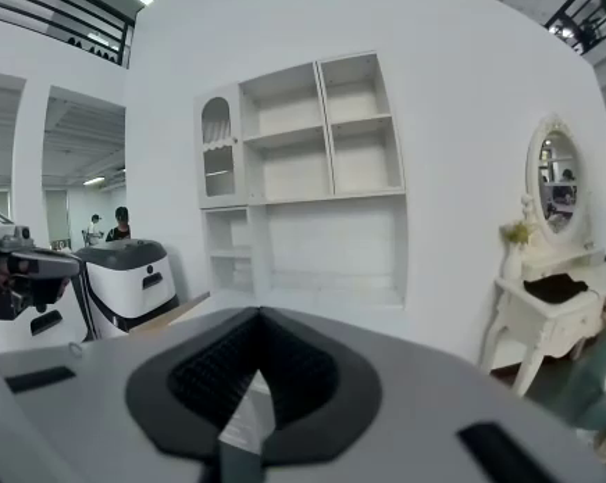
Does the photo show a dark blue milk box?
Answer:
no
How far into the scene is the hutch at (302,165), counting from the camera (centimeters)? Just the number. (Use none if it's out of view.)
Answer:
108
